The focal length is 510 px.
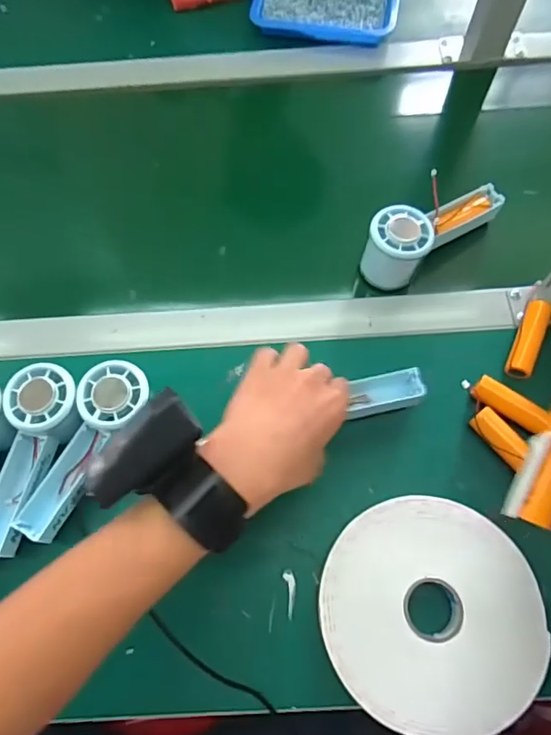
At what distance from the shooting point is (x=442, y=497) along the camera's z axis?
1.377ft

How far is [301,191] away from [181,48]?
49.8cm

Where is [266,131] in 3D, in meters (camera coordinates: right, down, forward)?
(-0.019, -0.487, 1.055)

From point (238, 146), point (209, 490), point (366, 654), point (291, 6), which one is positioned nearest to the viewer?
point (209, 490)

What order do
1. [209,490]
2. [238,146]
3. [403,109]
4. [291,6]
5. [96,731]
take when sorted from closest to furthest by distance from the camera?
[209,490] → [96,731] → [291,6] → [403,109] → [238,146]

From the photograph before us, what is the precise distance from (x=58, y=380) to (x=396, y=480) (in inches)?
11.53

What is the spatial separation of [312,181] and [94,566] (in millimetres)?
971

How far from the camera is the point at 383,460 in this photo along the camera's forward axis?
1.459ft

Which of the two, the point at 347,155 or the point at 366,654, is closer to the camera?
the point at 366,654

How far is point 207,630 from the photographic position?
1.281 feet

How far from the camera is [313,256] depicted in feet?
3.822

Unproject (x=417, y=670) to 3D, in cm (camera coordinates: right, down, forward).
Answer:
(10.2, 21.9, 36.6)

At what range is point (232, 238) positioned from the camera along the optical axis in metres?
1.196

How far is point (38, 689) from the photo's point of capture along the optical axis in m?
0.253

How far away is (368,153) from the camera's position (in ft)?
3.321

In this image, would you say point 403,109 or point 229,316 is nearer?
point 229,316

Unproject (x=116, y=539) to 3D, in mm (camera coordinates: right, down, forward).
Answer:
(-87, 94, 275)

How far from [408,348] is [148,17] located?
54.9 centimetres

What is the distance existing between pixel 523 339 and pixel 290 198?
76.7cm

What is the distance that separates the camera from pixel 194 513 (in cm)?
27.9

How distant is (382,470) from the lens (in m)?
0.438

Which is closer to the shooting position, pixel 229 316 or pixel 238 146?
pixel 229 316

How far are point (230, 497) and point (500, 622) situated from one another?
0.239 m
